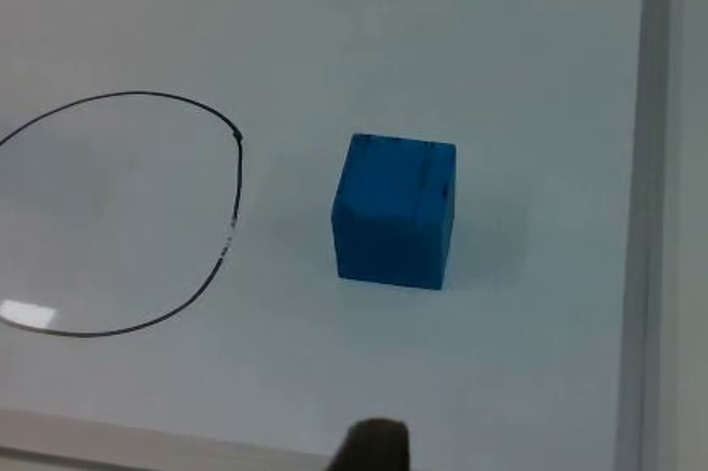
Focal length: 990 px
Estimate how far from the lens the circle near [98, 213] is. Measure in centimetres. 49.9
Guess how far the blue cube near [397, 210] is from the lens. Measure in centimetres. 43.4
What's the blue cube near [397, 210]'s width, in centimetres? 5.3
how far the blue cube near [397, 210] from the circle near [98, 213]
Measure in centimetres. 16.7
